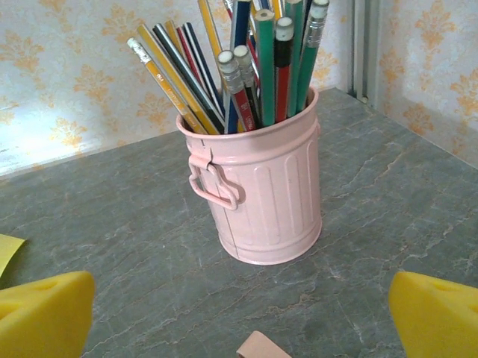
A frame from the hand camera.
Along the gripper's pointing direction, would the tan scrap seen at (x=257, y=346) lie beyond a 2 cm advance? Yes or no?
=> yes
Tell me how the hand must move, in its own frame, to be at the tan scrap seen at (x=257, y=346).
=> right: 0.8 cm, then down: 8.0 cm, then forward: 3.3 cm
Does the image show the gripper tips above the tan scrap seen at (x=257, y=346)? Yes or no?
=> yes
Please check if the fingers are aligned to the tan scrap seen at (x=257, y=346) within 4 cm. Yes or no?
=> no
